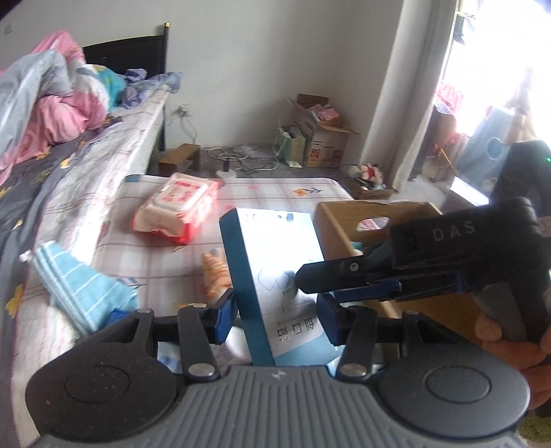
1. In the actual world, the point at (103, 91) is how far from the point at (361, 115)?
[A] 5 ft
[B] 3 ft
A
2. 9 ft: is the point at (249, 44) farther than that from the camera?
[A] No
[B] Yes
A
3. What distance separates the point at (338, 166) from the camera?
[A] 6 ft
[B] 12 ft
A
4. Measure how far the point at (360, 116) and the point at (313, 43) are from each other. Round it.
2 ft
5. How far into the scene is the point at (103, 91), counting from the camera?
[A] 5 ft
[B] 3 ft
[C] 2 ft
C
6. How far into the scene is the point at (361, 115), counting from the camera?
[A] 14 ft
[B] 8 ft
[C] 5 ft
C
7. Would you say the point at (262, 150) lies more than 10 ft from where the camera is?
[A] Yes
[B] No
B
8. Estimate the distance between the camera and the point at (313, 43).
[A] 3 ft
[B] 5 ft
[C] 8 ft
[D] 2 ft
B
